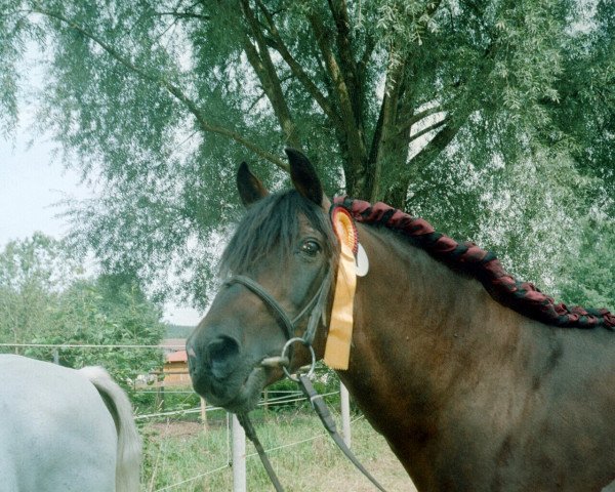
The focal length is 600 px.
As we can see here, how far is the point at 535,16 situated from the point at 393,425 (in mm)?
6916

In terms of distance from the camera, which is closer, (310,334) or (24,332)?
(310,334)

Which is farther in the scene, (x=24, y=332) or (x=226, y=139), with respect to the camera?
(x=226, y=139)

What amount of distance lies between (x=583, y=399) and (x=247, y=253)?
52.0 inches

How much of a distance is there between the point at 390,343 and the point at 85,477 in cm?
128

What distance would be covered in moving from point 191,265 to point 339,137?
14.5 ft

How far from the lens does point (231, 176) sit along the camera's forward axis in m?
12.1

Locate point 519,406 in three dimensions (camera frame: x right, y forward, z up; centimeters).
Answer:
(76, 216, -58)

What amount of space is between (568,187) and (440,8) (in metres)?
3.75

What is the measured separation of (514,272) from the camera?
1078cm

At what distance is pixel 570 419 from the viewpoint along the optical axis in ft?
6.98

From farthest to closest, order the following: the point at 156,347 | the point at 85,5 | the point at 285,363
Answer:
the point at 85,5, the point at 156,347, the point at 285,363

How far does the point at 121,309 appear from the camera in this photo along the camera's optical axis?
6.70 meters

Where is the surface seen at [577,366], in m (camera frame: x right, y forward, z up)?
(1.01, 2.25, -0.45)

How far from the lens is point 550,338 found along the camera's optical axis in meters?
2.33

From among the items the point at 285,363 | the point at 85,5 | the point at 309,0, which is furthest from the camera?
the point at 85,5

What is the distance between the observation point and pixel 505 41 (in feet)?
25.7

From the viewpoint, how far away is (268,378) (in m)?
2.02

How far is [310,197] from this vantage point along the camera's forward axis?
2.21 metres

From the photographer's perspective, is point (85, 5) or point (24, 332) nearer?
point (24, 332)

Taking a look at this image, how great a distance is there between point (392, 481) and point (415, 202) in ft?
20.6

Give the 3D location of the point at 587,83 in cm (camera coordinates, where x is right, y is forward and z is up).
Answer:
(432, 925, 251)

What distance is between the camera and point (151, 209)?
1273 cm
